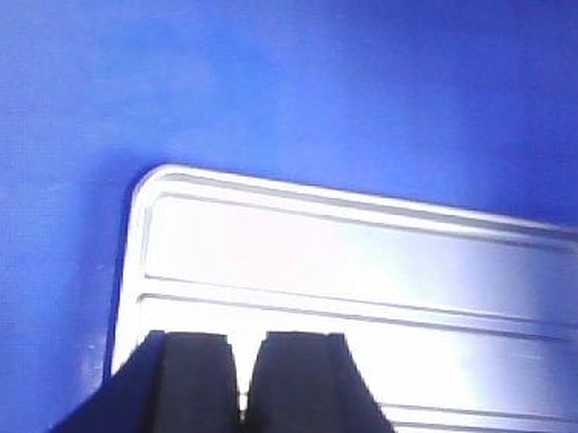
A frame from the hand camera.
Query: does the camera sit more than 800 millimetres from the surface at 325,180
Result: No.
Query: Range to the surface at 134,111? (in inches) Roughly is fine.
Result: 12
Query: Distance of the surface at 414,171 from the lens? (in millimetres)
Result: 348
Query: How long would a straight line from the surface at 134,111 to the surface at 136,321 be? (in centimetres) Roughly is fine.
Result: 9
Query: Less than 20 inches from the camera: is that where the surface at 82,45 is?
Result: Yes.
